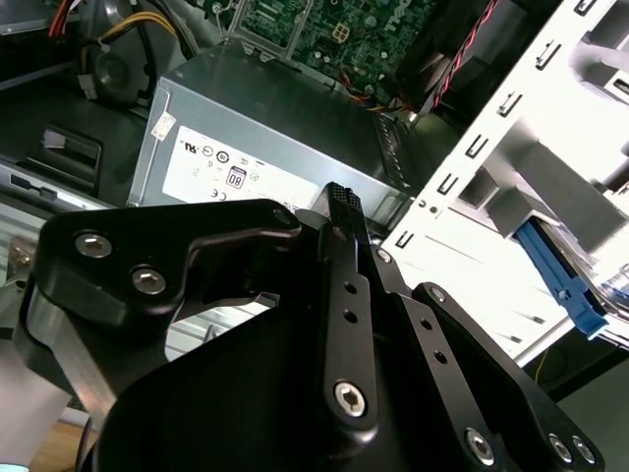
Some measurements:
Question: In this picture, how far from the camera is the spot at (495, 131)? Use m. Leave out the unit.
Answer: 0.174

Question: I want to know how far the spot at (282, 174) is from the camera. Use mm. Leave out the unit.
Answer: 208

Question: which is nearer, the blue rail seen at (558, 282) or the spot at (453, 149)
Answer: spot at (453, 149)

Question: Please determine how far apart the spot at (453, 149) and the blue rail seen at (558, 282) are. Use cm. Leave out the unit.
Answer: 18.1

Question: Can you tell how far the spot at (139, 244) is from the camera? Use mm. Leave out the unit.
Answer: 79

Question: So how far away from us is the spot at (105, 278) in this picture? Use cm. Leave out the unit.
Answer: 6.8

